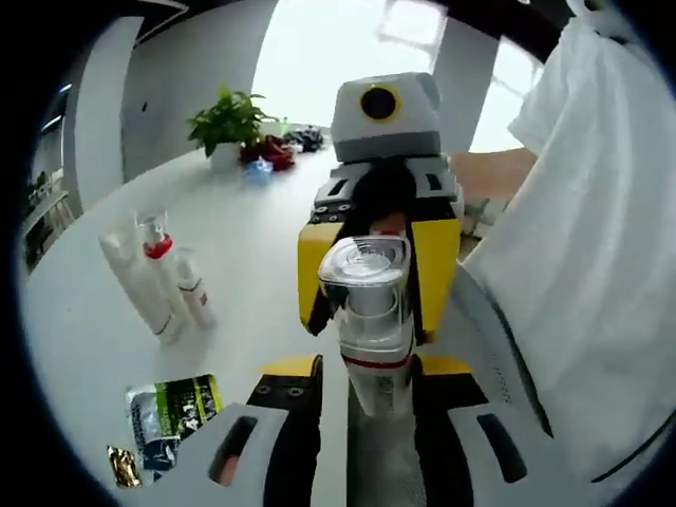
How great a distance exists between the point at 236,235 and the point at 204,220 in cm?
12.9

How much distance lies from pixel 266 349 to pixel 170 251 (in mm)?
179

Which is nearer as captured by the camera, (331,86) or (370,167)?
(370,167)

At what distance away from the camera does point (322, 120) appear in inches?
73.15

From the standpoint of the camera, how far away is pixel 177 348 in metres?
0.211

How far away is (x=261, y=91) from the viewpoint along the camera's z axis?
5.139 feet

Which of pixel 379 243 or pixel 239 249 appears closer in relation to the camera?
pixel 379 243

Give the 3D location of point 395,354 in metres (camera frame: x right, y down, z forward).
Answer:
(0.013, 0.035, 0.077)

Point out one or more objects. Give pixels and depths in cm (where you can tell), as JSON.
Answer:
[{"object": "potted plant", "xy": [227, 121], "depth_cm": 60.9}, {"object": "bright window", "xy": [317, 53]}, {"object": "standing bottles", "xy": [162, 278]}, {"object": "large round white table", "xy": [260, 248], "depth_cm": 42.2}]

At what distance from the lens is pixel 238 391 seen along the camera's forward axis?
0.202m

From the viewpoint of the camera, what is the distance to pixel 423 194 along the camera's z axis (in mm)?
110

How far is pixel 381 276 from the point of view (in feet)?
0.241

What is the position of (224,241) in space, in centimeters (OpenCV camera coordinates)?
(-29.1, -4.0, 41.4)

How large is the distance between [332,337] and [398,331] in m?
0.245

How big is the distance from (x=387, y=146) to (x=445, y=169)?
0.144 ft

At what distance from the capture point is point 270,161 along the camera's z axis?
78.1cm

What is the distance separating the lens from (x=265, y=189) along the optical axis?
0.669 m

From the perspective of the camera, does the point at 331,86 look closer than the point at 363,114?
No
